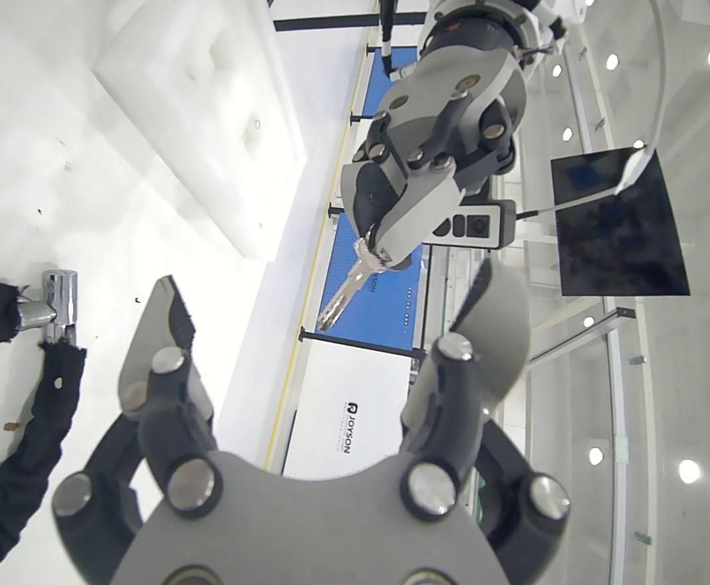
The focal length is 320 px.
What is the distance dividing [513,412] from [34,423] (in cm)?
527.7

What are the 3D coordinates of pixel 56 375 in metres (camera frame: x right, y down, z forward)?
(-0.195, 0.056, 0.187)

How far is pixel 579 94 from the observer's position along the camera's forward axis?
14.337 feet

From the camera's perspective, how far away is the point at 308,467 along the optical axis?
9.128 feet

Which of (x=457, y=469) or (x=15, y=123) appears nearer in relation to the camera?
(x=457, y=469)

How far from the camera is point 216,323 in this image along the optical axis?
0.411 metres

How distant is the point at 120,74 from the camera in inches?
7.35

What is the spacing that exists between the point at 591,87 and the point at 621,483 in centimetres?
491.8

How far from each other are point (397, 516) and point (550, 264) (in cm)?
509.3

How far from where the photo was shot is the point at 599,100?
419.8 cm

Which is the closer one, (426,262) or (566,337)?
(426,262)

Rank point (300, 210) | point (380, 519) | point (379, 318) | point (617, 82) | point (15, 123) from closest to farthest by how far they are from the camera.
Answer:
point (380, 519) < point (15, 123) < point (300, 210) < point (379, 318) < point (617, 82)

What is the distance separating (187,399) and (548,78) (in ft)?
21.936

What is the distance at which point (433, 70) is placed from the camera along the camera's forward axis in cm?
17.8

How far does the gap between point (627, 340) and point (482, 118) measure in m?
4.735

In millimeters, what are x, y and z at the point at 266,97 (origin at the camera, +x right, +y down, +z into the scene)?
(-110, -235, 362)

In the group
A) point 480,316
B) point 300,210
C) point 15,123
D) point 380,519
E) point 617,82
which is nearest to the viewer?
point 380,519

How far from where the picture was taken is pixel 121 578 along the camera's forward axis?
0.155ft

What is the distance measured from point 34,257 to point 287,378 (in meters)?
2.895

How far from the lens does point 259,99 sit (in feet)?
1.146

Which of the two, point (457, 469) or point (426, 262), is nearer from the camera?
point (457, 469)

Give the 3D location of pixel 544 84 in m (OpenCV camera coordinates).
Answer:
(2.985, -3.268, 4.972)

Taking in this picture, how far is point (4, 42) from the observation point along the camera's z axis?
0.129 meters
